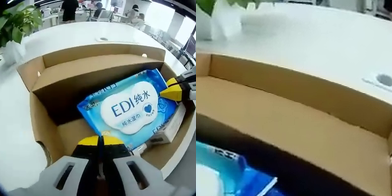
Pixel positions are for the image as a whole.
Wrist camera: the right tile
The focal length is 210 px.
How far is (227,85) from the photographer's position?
0.29 meters

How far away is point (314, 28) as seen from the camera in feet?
2.05

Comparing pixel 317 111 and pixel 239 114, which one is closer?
pixel 239 114

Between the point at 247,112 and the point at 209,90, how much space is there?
8.4 centimetres

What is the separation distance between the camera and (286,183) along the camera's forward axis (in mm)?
131

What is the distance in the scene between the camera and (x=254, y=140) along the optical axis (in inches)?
5.19

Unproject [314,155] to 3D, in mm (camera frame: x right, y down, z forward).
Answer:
(14, 35, 126)

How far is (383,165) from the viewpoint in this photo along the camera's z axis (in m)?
0.15

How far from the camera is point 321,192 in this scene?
119 mm

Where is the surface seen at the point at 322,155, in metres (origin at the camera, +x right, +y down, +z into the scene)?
(0.019, 0.035, 0.131)

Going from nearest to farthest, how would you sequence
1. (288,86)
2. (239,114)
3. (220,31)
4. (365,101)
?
(239,114) → (365,101) → (288,86) → (220,31)

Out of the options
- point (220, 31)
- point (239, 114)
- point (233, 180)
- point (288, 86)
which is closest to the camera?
point (233, 180)

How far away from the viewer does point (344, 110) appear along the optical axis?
0.26m

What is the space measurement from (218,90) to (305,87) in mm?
112

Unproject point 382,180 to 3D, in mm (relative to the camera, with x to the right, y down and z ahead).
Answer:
(61, 47, 120)

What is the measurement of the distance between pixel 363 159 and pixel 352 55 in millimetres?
361

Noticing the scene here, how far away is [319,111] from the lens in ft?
0.87

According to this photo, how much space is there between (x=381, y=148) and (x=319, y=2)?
333.0cm

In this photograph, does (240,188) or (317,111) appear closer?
(240,188)

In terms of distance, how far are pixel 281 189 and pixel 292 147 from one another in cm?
3.2

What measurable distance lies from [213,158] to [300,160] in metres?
0.07

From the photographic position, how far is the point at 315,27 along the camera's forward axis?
24.99 inches

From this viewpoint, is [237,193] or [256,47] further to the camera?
[256,47]
